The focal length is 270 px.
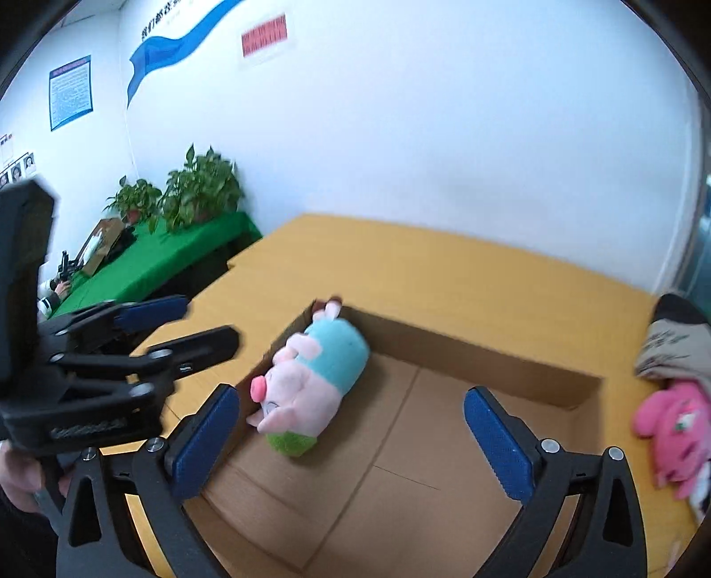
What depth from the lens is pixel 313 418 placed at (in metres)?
0.290

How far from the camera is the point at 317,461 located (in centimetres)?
30.4

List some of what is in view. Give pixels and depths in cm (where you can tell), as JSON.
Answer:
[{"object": "green-covered bench", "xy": [147, 266], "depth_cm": 86.5}, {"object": "plush pig", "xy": [310, 382], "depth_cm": 29.9}, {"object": "open cardboard box", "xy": [467, 355], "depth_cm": 34.3}, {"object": "pink plush toy", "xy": [675, 422]}]

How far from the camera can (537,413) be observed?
30.9 cm

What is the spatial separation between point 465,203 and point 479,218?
0.196 ft

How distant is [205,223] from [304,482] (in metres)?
1.188

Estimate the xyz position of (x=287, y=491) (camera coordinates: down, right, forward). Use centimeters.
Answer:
(22.3, -7.8, 27.3)

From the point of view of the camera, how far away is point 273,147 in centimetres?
87.9

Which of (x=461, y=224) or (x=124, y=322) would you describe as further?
(x=461, y=224)

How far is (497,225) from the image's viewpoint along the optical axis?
0.688m

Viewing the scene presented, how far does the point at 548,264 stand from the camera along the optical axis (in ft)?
2.007

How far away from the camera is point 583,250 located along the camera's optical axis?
0.569m

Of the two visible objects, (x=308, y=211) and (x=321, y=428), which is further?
(x=308, y=211)

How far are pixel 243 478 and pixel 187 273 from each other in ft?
3.402

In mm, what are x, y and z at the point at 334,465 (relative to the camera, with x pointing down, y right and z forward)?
(195, -21, 299)

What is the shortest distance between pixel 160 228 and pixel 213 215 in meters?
0.503

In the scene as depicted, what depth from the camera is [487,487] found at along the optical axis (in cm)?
24.9

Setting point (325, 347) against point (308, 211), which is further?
point (308, 211)
